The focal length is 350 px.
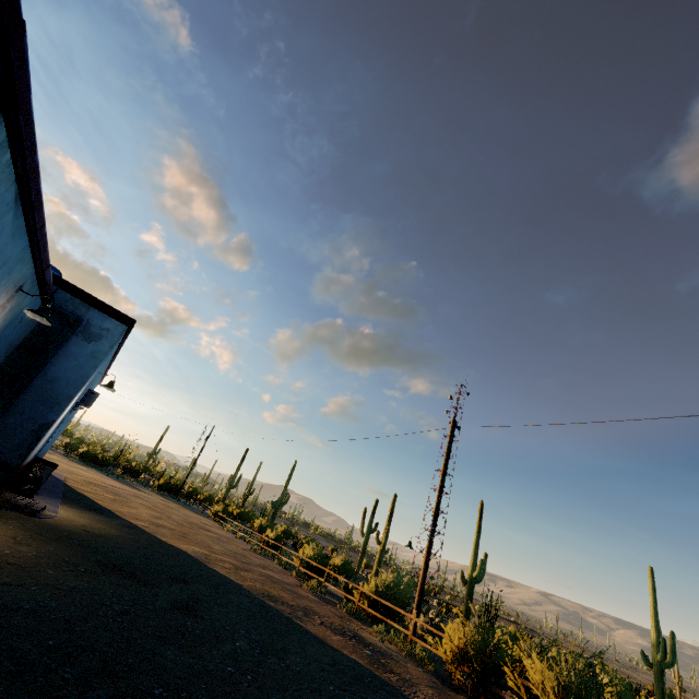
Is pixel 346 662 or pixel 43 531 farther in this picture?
pixel 43 531

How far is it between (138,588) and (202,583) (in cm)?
226

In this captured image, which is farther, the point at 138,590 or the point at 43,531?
the point at 43,531

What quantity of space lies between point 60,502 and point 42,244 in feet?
29.1

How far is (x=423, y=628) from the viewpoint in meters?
13.7

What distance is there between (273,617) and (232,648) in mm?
2815

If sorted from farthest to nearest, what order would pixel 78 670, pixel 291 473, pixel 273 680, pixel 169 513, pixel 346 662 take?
1. pixel 291 473
2. pixel 169 513
3. pixel 346 662
4. pixel 273 680
5. pixel 78 670

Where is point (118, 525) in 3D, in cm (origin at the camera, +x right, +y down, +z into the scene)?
(-709, 541, 1073)

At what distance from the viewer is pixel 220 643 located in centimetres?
497

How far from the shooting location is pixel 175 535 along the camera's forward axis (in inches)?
513

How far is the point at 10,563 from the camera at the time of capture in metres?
4.87

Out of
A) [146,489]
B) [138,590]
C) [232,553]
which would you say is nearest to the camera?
[138,590]

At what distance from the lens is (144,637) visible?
13.9 ft

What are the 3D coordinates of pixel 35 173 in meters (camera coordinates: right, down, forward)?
(-3.78, -2.13, 4.21)

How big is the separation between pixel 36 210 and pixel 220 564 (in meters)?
10.5

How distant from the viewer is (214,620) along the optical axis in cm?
573

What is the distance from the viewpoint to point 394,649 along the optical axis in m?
10.1

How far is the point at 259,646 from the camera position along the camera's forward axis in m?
5.46

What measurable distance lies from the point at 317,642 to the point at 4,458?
7.92 m

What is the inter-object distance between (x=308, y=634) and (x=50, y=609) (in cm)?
519

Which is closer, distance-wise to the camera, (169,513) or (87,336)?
(87,336)

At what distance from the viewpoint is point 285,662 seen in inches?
204

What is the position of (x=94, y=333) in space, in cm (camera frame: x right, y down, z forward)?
(-681, -42, 933)
